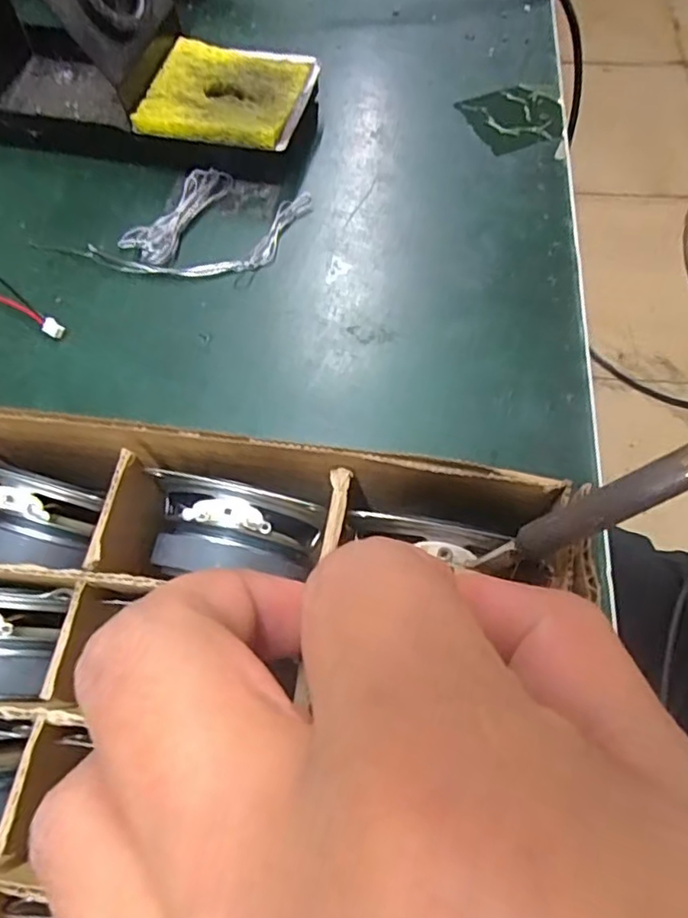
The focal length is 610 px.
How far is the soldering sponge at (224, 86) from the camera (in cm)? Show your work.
Endpoints: (149, 85), (304, 109)
Actual size ≈ 7.2 cm
Size in the image = √((304 - 149)² + (109 - 85)²) = 157 px
Distance from the camera = focal length · actual size / size in the image = 610 · 7.2 / 157 = 28.0 cm
